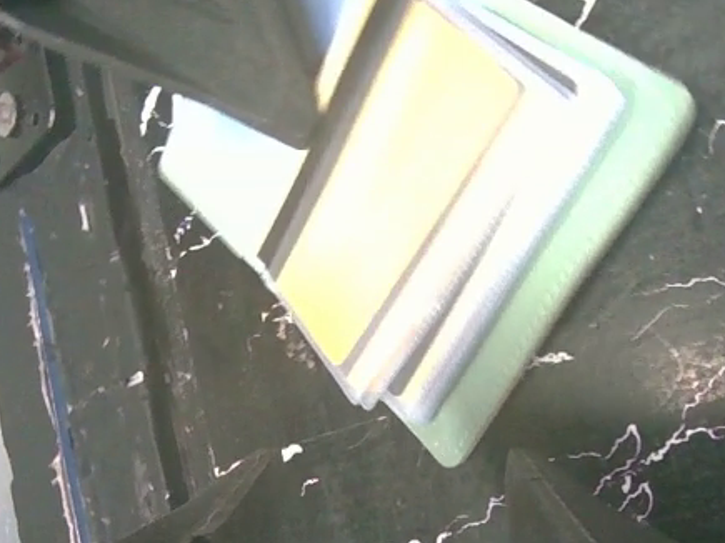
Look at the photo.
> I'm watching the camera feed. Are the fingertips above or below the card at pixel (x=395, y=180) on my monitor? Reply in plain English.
The fingertips appear below the card at pixel (x=395, y=180) in the picture.
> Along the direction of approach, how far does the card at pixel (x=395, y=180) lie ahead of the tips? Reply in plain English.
The remaining forward travel before the fingers are even with the card at pixel (x=395, y=180) is 2.7 inches.
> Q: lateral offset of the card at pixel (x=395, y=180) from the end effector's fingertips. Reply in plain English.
I need to move sideways to line up with the card at pixel (x=395, y=180), and the move is 0.3 inches to the right.
